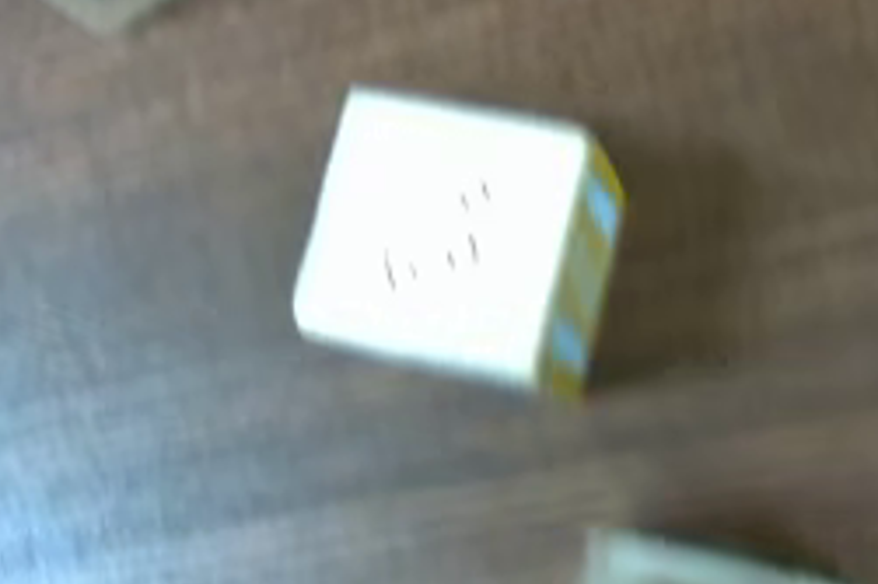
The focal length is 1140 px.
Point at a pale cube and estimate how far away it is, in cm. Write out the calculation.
Location: (470, 194)
Endpoints: (318, 205), (612, 270)
Apparent span = √((612 - 318)² + (270 - 205)²) = 301 px
True span ≈ 3.9 cm
Distance = focal length · true span / apparent span = 1140 · 3.9 / 301 = 14.8 cm
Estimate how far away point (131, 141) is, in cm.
18.1
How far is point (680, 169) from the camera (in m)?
0.16
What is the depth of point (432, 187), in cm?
13.5
